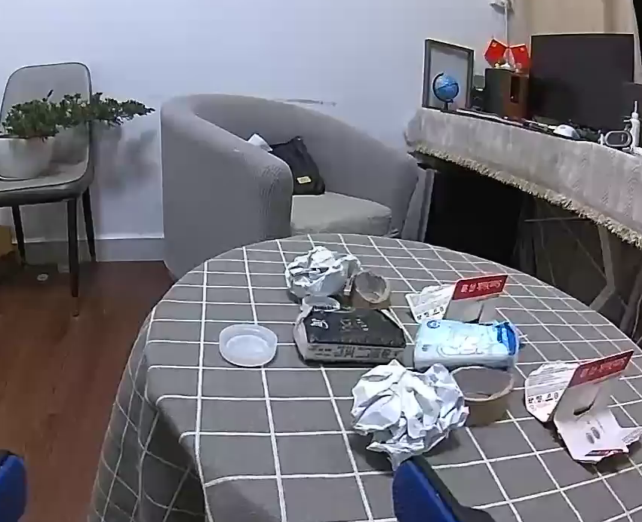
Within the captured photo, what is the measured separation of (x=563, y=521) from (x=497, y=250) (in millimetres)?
1828

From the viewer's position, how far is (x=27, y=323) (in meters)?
1.237

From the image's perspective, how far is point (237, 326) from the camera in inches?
13.79

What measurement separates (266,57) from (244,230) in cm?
91.1

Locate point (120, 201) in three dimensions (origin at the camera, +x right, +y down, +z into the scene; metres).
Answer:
(-0.783, -0.253, 1.715)

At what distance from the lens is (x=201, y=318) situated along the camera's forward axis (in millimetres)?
352

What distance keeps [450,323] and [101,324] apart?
4.013ft

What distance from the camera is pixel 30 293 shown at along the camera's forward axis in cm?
142.6

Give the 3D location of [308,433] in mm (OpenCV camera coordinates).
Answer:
(-5, 95, 246)

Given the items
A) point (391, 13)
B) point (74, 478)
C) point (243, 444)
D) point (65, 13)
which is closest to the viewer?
point (243, 444)

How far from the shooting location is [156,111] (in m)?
1.628

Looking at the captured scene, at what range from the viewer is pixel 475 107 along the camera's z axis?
189.7 centimetres

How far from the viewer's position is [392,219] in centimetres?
150.9

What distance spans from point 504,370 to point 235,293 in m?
0.234

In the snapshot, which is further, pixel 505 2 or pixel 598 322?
pixel 505 2

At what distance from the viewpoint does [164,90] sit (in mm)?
1606

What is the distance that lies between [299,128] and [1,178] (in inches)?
41.30

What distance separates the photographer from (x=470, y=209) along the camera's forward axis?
1.809 meters

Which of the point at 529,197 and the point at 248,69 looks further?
the point at 529,197

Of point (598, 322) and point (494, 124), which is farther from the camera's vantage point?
point (494, 124)

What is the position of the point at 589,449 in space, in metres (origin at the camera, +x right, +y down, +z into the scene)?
(0.190, 0.113, 0.257)

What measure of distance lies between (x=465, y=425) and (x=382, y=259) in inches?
11.19

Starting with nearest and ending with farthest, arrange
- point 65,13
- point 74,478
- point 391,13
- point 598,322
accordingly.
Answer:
point 598,322 → point 74,478 → point 65,13 → point 391,13
